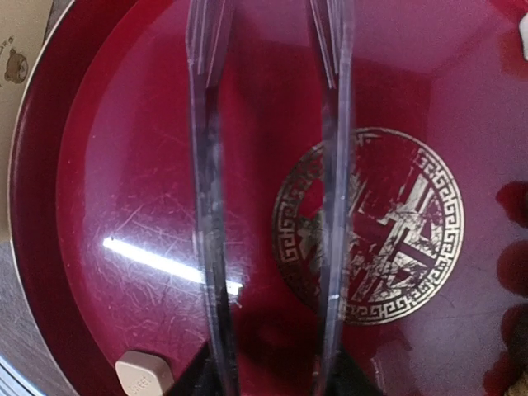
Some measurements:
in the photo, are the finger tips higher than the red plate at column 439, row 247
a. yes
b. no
b. no
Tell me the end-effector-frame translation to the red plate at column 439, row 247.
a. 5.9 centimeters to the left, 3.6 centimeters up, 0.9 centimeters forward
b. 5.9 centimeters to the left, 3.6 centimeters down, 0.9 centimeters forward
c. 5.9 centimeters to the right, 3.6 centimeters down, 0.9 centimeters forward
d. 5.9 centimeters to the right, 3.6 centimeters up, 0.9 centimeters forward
d. 5.9 centimeters to the right, 3.6 centimeters up, 0.9 centimeters forward
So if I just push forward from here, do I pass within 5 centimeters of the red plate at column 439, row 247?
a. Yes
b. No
b. No
